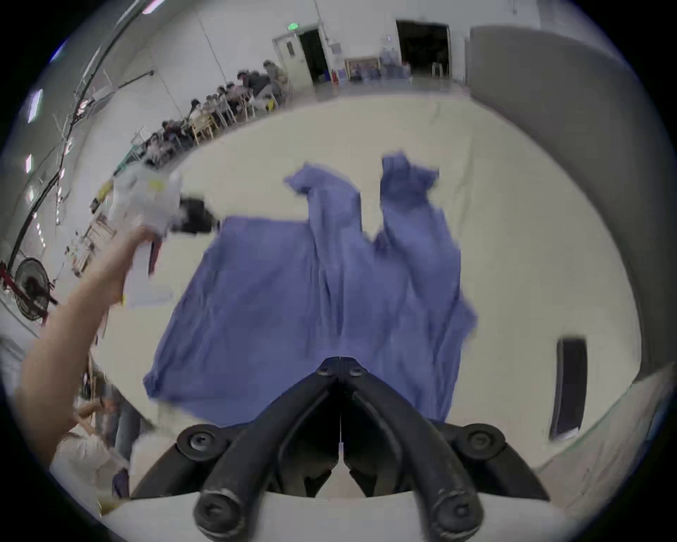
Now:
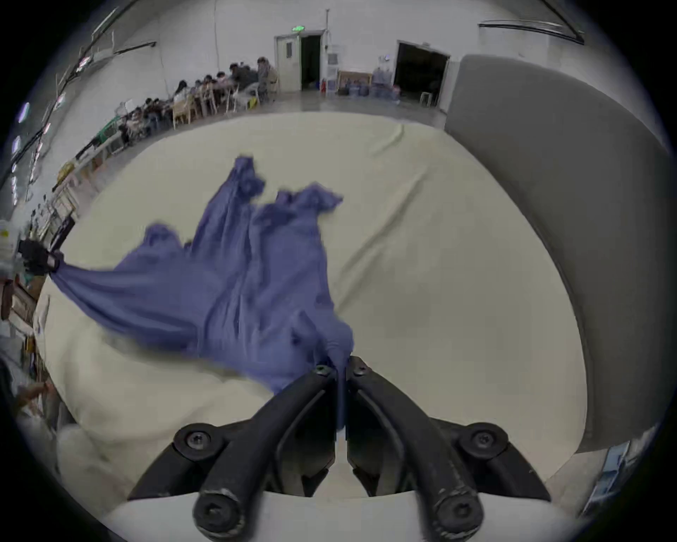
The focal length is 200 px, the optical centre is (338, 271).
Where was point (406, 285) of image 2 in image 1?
[494, 220]
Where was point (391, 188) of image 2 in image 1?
[455, 152]
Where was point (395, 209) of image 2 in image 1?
[466, 168]
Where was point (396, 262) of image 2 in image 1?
[482, 205]
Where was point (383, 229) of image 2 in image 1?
[464, 183]
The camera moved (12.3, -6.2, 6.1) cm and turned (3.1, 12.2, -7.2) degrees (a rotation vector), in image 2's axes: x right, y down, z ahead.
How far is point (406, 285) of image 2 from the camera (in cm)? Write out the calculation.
Match in image 1: (494, 220)
Lens distortion: too large to triangulate
Estimated depth ~ 27.1 cm
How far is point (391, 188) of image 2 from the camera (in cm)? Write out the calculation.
Match in image 1: (455, 152)
Lens distortion: too large to triangulate
Estimated depth ~ 40.5 cm
